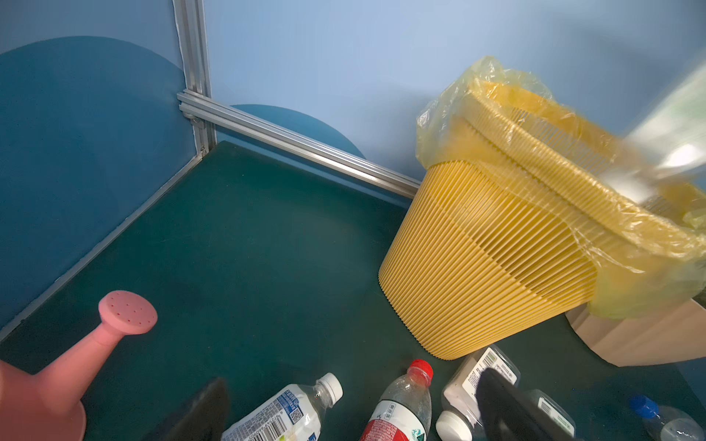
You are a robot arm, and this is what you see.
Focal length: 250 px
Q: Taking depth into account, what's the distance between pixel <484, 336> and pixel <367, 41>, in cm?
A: 45.2 cm
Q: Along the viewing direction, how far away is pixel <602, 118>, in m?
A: 0.422 m
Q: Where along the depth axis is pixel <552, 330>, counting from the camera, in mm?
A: 516 mm
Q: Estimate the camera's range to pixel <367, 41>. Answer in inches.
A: 15.8 in
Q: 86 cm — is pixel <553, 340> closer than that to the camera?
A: yes
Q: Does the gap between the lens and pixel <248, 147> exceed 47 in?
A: no
